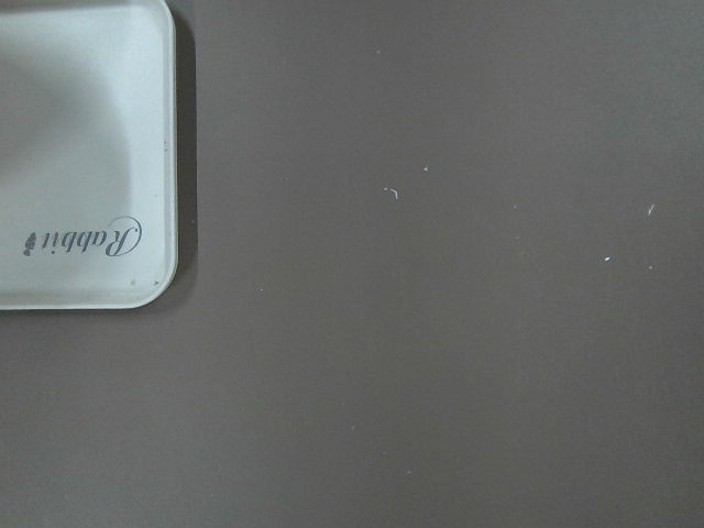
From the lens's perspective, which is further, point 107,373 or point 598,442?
point 107,373

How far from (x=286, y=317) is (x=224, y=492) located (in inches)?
5.12

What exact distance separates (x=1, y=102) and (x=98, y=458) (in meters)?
0.265

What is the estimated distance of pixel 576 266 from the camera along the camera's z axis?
339 millimetres

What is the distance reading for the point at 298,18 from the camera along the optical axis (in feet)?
1.160

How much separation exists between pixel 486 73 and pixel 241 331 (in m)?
0.243

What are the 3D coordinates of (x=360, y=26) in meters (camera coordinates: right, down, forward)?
(0.005, -0.164, 0.350)

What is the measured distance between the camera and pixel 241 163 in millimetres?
358

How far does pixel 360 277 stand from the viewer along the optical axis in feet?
1.152

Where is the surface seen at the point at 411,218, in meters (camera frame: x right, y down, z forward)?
(0.040, -0.033, 0.348)

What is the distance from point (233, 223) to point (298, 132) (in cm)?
7.8

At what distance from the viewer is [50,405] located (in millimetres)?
369

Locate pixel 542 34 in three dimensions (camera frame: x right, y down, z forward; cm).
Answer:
(12.7, -15.5, 34.0)

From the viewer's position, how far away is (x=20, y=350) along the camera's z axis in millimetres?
371

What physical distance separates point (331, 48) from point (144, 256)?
0.636 feet

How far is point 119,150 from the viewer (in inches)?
14.16

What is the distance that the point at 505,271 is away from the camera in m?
0.343

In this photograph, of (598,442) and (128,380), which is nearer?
(598,442)

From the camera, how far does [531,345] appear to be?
0.341 meters

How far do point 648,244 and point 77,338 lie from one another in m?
0.399

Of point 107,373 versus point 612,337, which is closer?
point 612,337
